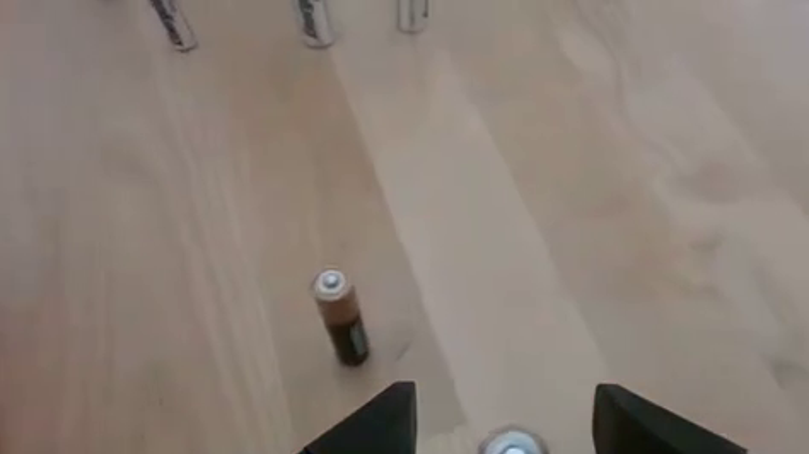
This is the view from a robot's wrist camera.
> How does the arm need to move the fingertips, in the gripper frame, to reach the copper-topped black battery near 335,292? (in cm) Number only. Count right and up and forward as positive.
-4.0, +1.3, +2.9
